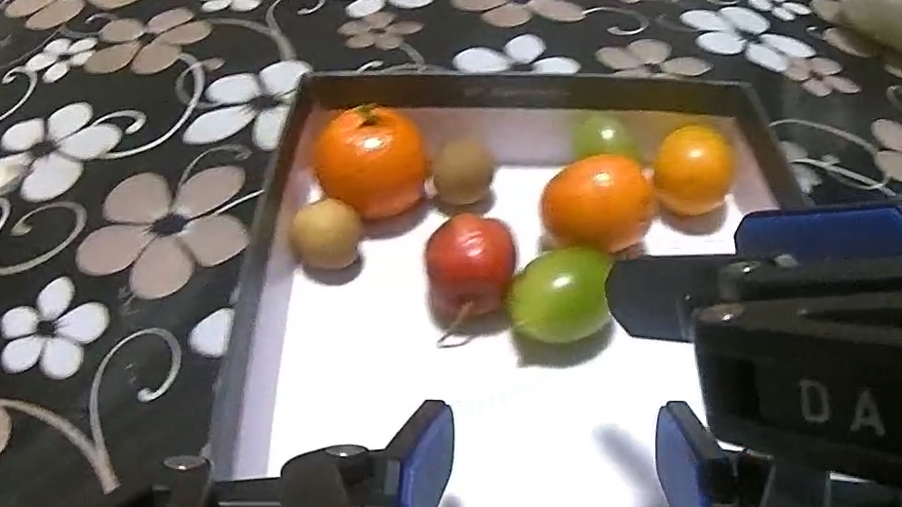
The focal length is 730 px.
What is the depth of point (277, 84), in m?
0.322
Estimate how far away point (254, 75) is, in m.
0.325
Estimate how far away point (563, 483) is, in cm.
20.1
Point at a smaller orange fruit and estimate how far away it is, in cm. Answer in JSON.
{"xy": [695, 162], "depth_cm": 26.7}
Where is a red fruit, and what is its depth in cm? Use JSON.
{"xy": [468, 254], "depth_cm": 22.0}
